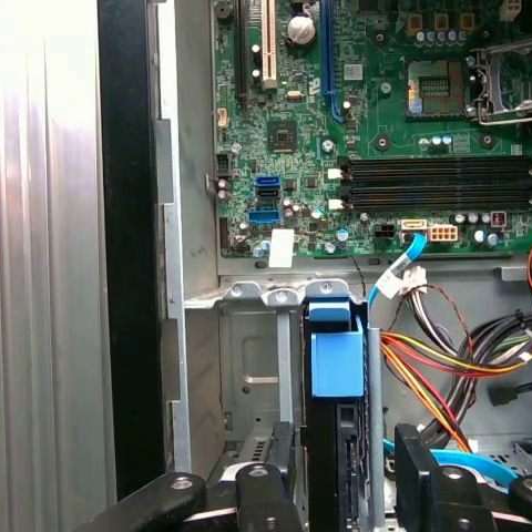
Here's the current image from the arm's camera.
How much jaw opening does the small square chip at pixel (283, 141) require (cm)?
That'd be about 2.1 cm.
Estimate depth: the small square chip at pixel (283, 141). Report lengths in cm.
Maybe 31.2 cm.
